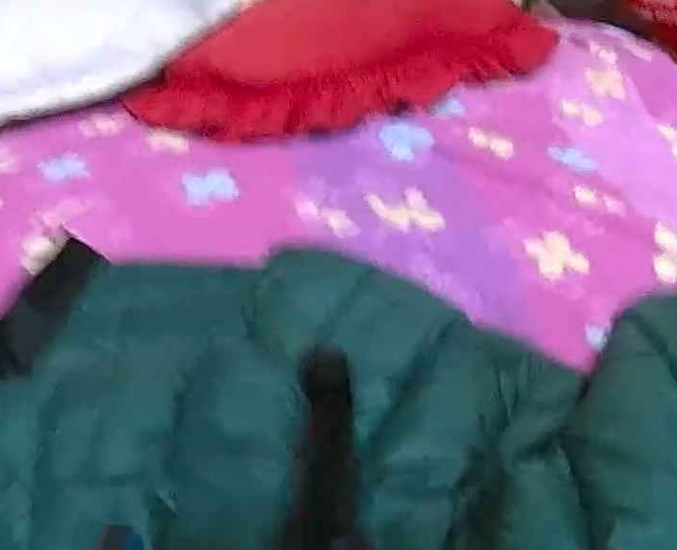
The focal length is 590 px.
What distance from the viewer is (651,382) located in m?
0.168

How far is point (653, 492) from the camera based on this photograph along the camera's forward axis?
136 mm

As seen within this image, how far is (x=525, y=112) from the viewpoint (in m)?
0.469

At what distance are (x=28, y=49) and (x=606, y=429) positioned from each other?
0.587 m

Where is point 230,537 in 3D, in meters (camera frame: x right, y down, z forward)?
(-0.032, 0.080, 0.163)

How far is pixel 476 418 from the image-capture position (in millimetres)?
196

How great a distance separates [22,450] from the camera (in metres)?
0.177

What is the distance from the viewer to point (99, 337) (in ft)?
0.761

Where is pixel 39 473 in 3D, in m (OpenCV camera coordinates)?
(-0.105, 0.068, 0.178)

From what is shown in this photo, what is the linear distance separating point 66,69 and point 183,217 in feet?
0.883

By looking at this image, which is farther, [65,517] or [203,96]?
[203,96]

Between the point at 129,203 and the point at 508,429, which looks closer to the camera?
the point at 508,429

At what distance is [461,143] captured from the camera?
1.358 ft

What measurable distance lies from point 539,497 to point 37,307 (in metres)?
0.218

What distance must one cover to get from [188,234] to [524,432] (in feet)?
0.753

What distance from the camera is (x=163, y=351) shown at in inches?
8.87

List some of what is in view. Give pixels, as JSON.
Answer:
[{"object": "black strip", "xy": [327, 428]}]

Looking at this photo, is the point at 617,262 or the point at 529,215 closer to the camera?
the point at 617,262
